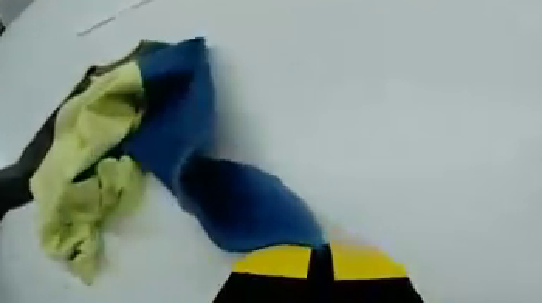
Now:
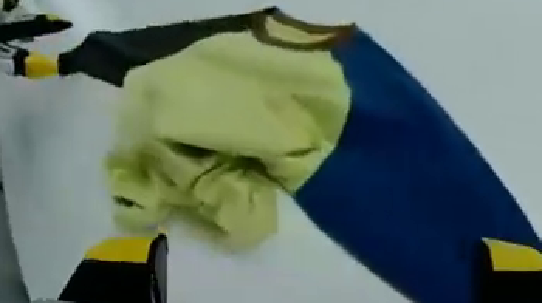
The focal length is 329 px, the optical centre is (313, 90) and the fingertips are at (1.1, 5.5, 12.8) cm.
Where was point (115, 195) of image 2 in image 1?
[64, 256]
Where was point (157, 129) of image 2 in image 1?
[60, 183]
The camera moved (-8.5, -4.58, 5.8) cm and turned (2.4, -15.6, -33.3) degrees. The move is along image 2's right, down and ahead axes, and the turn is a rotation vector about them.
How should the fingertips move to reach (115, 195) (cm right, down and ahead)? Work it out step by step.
Same point in image 1: (64, 256)
Lens distortion: too large to triangulate
Depth by eye ≈ 25.1 cm
Right of the camera ≈ -18.1 cm
Down from the camera ≈ 9.7 cm
From the fingertips = (right, down, depth) - fingertips = (-18.1, 9.7, 25.1) - (1.1, 5.5, 12.8) = (-19.2, 4.2, 12.3) cm
Would the fingertips close on that exact spot? no
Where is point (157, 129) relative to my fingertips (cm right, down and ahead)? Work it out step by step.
Same point in image 1: (60, 183)
Lens distortion: too large to triangulate
Depth by eye ≈ 23.6 cm
Right of the camera ≈ -12.2 cm
Down from the camera ≈ 3.0 cm
From the fingertips = (right, down, depth) - fingertips = (-12.2, 3.0, 23.6) - (1.1, 5.5, 12.8) = (-13.3, -2.5, 10.8) cm
Would the fingertips close on that exact spot? no
